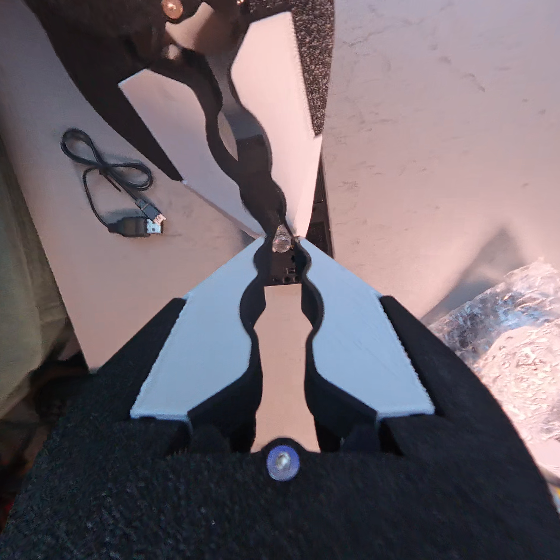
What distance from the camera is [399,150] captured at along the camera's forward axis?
7.80 inches

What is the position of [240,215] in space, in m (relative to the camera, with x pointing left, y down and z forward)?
(0.019, -0.032, 0.147)

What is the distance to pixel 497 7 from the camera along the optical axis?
161 millimetres

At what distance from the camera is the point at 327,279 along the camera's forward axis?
0.341 feet

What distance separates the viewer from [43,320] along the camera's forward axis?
29.6 cm

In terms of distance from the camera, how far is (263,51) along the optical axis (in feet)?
0.33

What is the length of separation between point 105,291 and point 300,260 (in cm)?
24.1

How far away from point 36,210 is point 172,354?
27.9 cm

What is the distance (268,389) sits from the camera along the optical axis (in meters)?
0.30

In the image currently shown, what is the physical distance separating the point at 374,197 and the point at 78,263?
26.8 cm

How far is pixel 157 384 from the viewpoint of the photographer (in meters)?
0.07

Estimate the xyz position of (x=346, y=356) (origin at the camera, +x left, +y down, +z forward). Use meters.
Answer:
(-0.017, 0.019, 0.076)

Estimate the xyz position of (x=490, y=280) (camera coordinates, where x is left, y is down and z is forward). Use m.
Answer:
(-0.157, 0.000, 0.220)

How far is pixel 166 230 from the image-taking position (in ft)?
0.83

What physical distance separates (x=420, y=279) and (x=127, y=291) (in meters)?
0.26

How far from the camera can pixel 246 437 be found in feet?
1.06

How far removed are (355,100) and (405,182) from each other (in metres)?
0.06

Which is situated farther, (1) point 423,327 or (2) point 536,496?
(1) point 423,327

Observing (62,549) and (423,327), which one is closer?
(62,549)

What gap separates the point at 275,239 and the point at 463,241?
148 mm

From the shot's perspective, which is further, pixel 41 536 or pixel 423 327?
pixel 423 327
